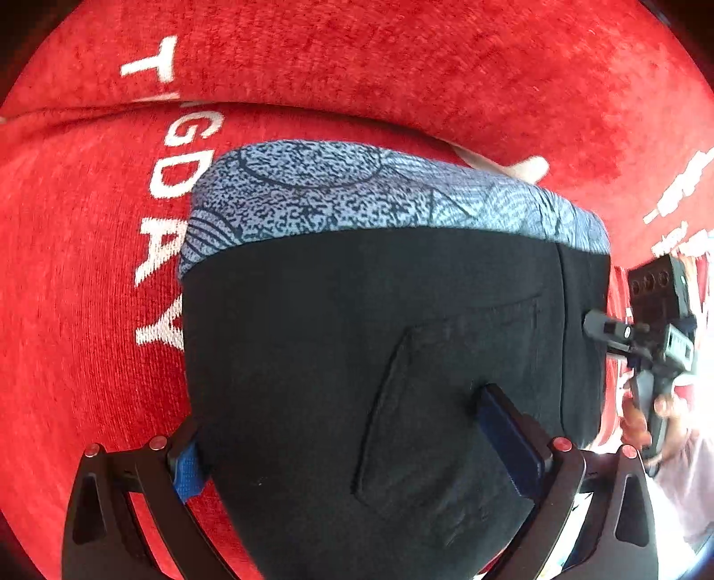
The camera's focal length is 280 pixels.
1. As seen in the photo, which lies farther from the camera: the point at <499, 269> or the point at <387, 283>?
Farther: the point at <499, 269>
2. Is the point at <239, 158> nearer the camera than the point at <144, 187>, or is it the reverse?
The point at <239, 158> is nearer.
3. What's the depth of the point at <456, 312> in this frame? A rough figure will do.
It's roughly 0.11 metres from the lens.
